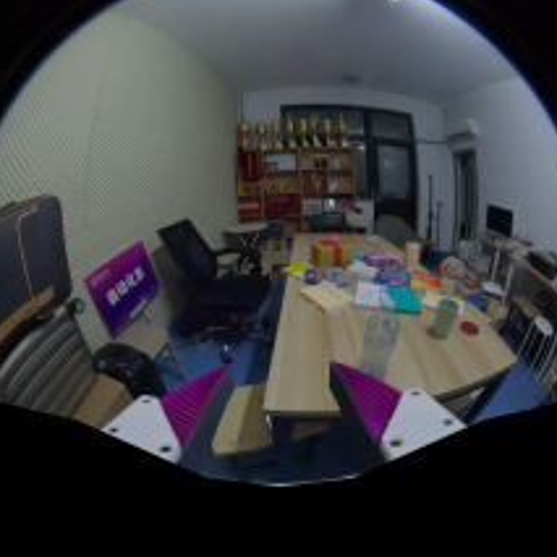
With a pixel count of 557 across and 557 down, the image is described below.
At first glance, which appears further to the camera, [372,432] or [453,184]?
[453,184]

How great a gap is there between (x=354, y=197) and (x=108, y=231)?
131.62 inches

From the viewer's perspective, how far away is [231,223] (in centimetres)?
331.3

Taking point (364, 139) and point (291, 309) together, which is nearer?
point (291, 309)

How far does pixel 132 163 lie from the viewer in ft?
3.968

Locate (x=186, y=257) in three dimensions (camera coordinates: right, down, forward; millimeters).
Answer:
(-679, -155, 1597)

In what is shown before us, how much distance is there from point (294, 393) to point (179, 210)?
199.8 cm

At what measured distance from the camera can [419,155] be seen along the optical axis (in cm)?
302.9

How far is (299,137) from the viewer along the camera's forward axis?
10.169ft

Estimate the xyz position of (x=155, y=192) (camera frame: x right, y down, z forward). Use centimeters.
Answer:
(-99.4, -69.6, 155.6)

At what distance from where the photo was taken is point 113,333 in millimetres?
1144

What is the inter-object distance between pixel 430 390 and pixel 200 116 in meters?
2.894

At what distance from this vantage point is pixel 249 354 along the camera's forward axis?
1.713 metres

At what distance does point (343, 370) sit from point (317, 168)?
3.635 metres

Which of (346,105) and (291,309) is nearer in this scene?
(291,309)

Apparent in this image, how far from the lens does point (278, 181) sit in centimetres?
346.2

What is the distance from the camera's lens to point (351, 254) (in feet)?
3.953
